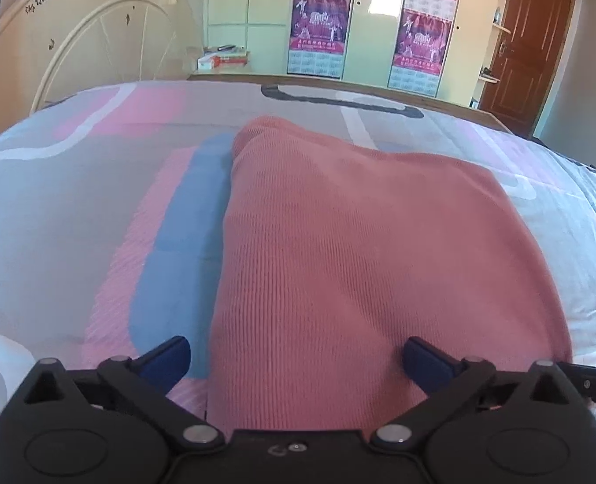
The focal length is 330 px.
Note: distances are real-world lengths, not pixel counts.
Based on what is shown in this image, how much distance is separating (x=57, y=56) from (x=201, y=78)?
1231 mm

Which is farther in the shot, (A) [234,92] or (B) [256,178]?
(A) [234,92]

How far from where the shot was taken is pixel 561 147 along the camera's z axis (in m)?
2.590

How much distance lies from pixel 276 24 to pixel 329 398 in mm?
2473

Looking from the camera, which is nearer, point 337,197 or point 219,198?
point 337,197

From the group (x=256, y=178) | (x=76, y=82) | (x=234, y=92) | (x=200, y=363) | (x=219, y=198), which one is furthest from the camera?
(x=76, y=82)

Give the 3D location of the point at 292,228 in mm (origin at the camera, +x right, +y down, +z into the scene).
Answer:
(-3, -7, 172)

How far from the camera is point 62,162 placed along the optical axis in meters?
0.285

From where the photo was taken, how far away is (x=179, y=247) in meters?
0.223

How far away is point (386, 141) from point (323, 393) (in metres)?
0.323

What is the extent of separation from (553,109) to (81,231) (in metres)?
4.182

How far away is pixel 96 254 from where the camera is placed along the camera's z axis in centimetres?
20.8

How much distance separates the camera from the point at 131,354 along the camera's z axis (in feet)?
0.522

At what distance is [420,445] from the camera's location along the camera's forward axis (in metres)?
0.054

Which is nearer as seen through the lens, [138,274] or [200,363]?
[200,363]

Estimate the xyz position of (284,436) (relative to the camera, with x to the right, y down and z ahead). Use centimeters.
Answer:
(-0.3, 3.9, 5.7)

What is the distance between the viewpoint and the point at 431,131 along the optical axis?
1.383 feet

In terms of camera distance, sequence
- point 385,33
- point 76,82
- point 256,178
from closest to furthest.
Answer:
point 256,178 < point 76,82 < point 385,33

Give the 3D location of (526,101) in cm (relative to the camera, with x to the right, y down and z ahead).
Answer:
(247.1, -158.4, 268.5)

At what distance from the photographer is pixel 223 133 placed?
0.343m

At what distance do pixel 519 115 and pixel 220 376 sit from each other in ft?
12.893

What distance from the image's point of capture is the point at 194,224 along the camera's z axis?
239 mm

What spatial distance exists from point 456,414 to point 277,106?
0.414 meters
